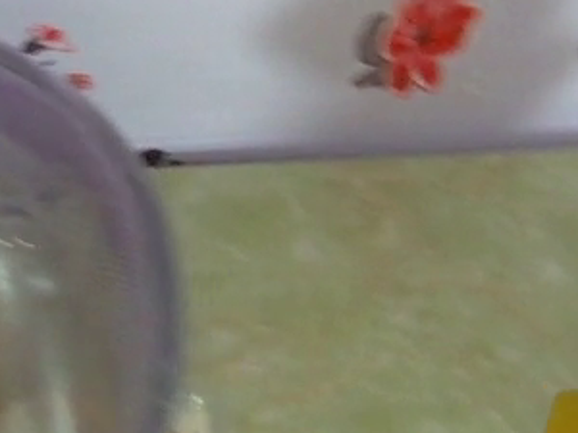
the depth at point column 216, row 29?
[a] 34.0 in
[b] 56.4 in
[c] 20.5 in
c
How far apart are point column 424, row 397 and point column 216, row 29 in real space, point to point?
[a] 11.1 in
[b] 19.3 in
[c] 3.7 in
[d] 6.4 in
a
what is distance between point column 338, row 262 and point column 490, row 293
[a] 9.0 in
[b] 4.4 in
[c] 6.3 in
b
Give an estimate of the distance between point column 426, row 135 and point column 241, row 276.
[a] 2.1 in
[b] 3.3 in
[c] 5.3 in
[d] 8.4 in
d
What depth does the camera see point column 299, row 97 at?
[a] 13.2 in
[b] 23.2 in
b
From the camera, how far is point column 424, row 397?
[a] 20.3 in
[b] 30.7 in
a
Estimate depth: point column 490, row 293.
[a] 22.5 in
[b] 12.6 in
a
